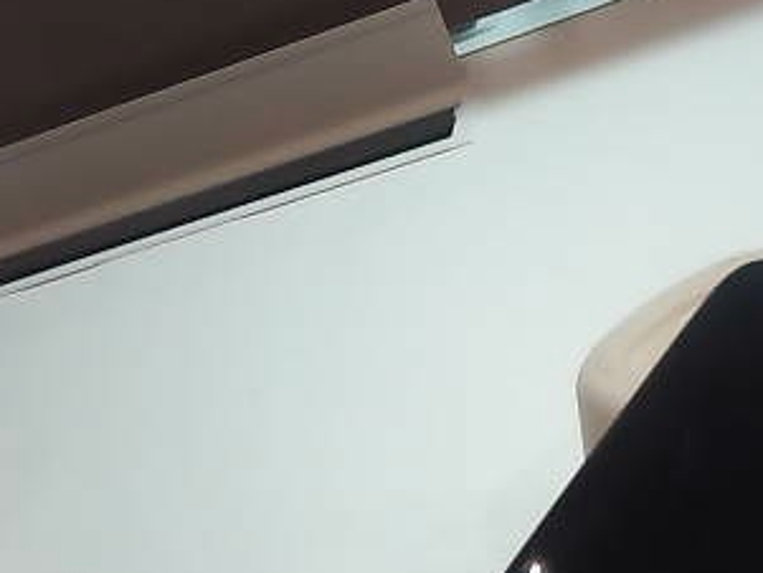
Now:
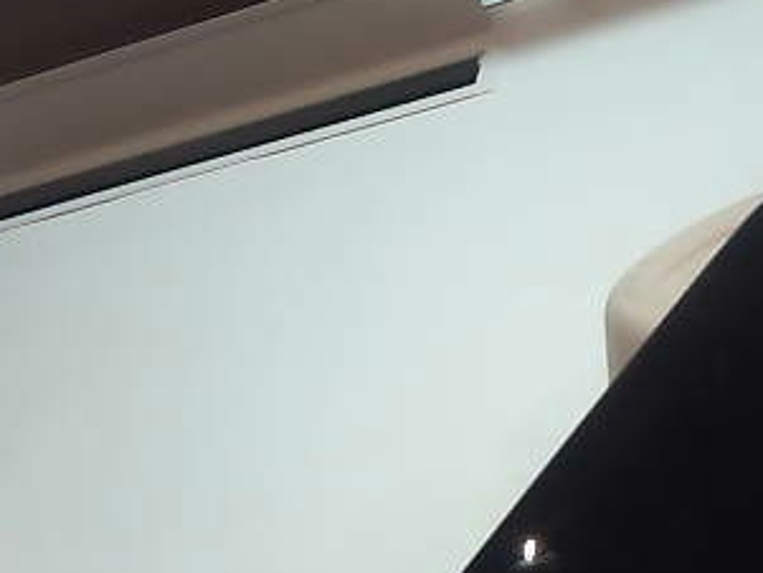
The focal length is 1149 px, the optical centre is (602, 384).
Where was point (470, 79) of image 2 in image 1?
[447, 132]
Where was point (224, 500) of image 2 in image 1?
out of view
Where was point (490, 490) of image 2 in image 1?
[472, 564]
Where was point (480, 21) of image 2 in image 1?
[456, 70]
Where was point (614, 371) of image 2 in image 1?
[588, 448]
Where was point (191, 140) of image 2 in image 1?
[173, 201]
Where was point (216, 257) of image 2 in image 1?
[199, 323]
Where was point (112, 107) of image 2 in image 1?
[94, 171]
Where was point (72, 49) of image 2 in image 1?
[52, 115]
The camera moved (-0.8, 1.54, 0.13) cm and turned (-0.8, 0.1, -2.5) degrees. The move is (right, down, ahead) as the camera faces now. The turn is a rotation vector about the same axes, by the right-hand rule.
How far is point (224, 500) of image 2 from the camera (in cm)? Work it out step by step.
In image 1: out of view, so can't triangulate
Depth ≈ 38.4 cm
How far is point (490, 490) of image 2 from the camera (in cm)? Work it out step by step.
In image 1: (472, 564)
Lens distortion: small
Corrected for the turn = (472, 564) rotated by (0.8, -0.1, 2.5) degrees = (463, 542)
Shift in y = 542 - 490 = 52 px
Pixels from centre = 542 - 384 = 158 px
Depth = (focal length * move down - pixels from centre * move ahead) / shift = (1149 * 1.54 - 158 * 0.13) / 52 = (1769.46 - 20.54) / 52 = 1748.92 / 52 = 33.6 cm
